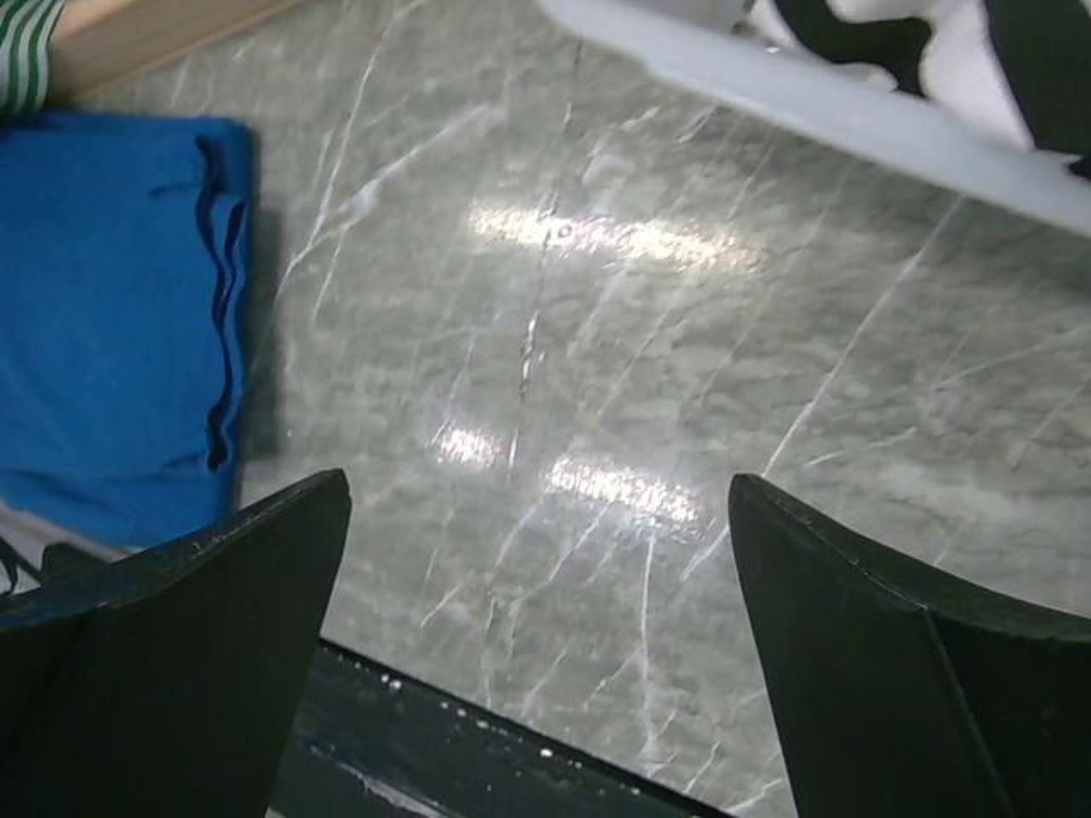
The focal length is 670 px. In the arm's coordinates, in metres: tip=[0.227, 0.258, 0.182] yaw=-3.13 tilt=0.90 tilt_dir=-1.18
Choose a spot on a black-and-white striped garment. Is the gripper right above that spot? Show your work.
Black-and-white striped garment: pixel (1006, 63)
Spot straight below the gripper: (710, 427)
Error right in the picture ≈ 0.094 m
Error up in the picture ≈ 0.099 m
Picture right, in the arm's axes = (cos(yaw), sin(yaw)) = (cos(-3.13), sin(-3.13)) = (-1.000, -0.012)
Picture up, in the arm's axes = (-sin(yaw), cos(yaw)) = (0.012, -1.000)
Move = error right × picture right + error up × picture up = 0.094 × (-1.000, -0.012) + 0.099 × (0.012, -1.000) = (-0.093, -0.100) m
Target = tip + move = (0.227, 0.258) + (-0.093, -0.100) = (0.134, 0.158) m
Length of the move = √((-0.093)² + (-0.100)²) = 0.137 m
Lined up (within 0.02 m)? 0.137 ≥ 0.02, so no
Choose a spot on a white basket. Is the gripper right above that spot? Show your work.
White basket: pixel (684, 41)
Spot straight below the gripper: (710, 427)
Error right in the picture ≈ 0.014 m, after correcting for the viewing angle (in raw pixels, the point is left of the landing spot)
Error up in the picture ≈ 0.123 m
Picture right, in the arm's axes = (cos(yaw), sin(yaw)) = (cos(-3.13), sin(-3.13)) = (-1.000, -0.012)
Picture up, in the arm's axes = (-sin(yaw), cos(yaw)) = (0.012, -1.000)
Move = error right × picture right + error up × picture up = 0.014 × (-1.000, -0.012) + 0.123 × (0.012, -1.000) = (-0.013, -0.123) m
Target = tip + move = (0.227, 0.258) + (-0.013, -0.123) = (0.214, 0.135) m
Length of the move = √((-0.013)² + (-0.123)²) = 0.124 m
Lined up (within 0.02 m)? 0.124 ≥ 0.02, so no
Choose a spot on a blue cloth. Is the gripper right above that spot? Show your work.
Blue cloth: pixel (123, 208)
Spot straight below the gripper: (710, 427)
Error right in the picture ≈ -0.350 m
Error up in the picture ≈ 0.123 m
Picture right, in the arm's axes = (cos(yaw), sin(yaw)) = (cos(-3.13), sin(-3.13)) = (-1.000, -0.012)
Picture up, in the arm's axes = (-sin(yaw), cos(yaw)) = (0.012, -1.000)
Move = error right × picture right + error up × picture up = -0.350 × (-1.000, -0.012) + 0.123 × (0.012, -1.000) = (0.351, -0.119) m
Target = tip + move = (0.227, 0.258) + (0.351, -0.119) = (0.578, 0.139) m
Length of the move = √(0.351² + (-0.119)²) = 0.371 m
Lined up (within 0.02 m)? 0.371 ≥ 0.02, so no
